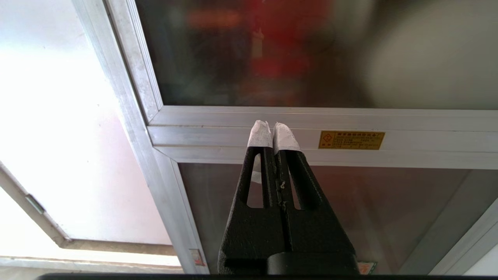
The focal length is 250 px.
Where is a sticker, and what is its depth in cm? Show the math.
Pixel: (348, 140)
Opposite edges: (320, 139), (382, 140)
Apparent span = √((382 - 320)² + (140 - 139)²) = 62 px
True span ≈ 9.0 cm
Distance = focal length · true span / apparent span = 250 · 9.0 / 62 = 36.3 cm
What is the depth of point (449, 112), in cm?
34.0
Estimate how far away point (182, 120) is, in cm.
37.6
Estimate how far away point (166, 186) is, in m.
0.470
